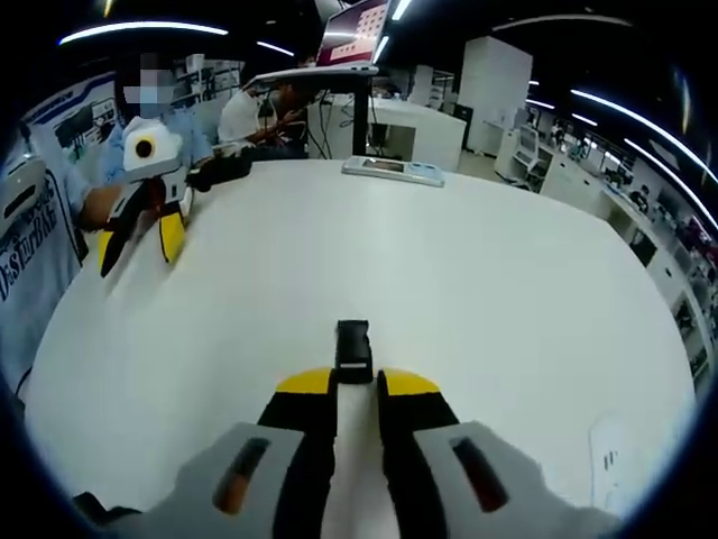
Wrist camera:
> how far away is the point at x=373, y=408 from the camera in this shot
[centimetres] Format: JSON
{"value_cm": 11.4}
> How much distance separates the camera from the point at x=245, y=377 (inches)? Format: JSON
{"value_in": 4.7}
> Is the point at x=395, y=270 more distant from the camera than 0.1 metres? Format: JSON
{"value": true}
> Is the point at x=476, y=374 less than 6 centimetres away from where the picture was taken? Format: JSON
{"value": false}
